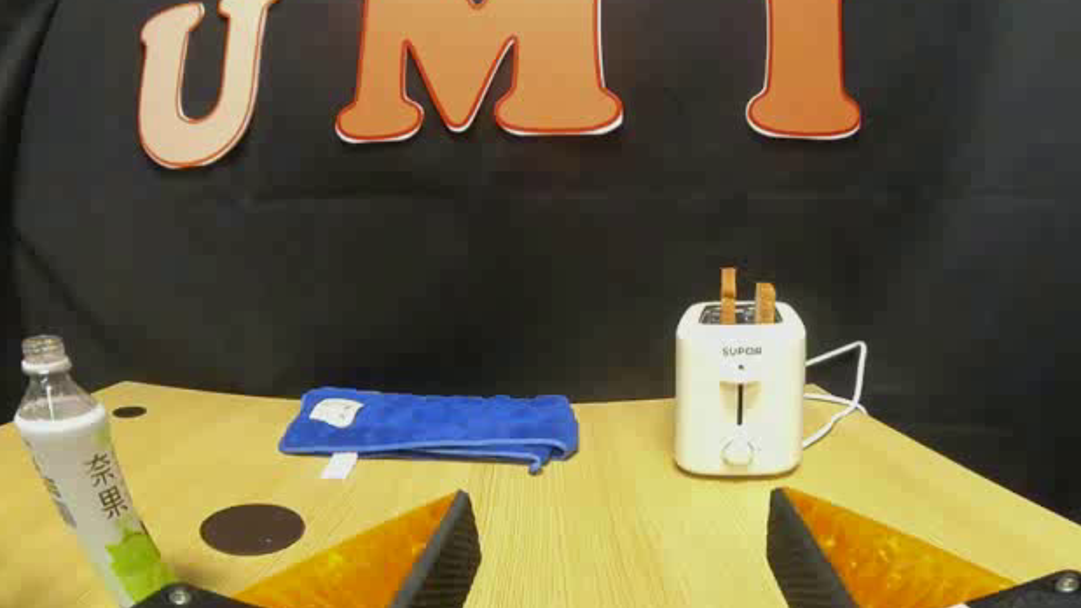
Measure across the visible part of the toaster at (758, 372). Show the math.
Physical span ≈ 12.4 cm
Edge pixels: (676, 371), (805, 374)
Span in pixels = sqrt((805 - 676)^2 + (374 - 371)^2) = 129 px
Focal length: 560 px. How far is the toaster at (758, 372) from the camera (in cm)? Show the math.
Depth = focal length * physical span / span in pixels = 560 * 12.4 / 129 = 53.8 cm
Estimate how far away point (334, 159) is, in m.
0.682
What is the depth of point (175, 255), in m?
0.684
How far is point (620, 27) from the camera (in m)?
0.674
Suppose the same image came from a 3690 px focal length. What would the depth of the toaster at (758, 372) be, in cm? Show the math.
Depth = focal length * physical span / span in pixels = 3690 * 12.4 / 129 = 354.7 cm
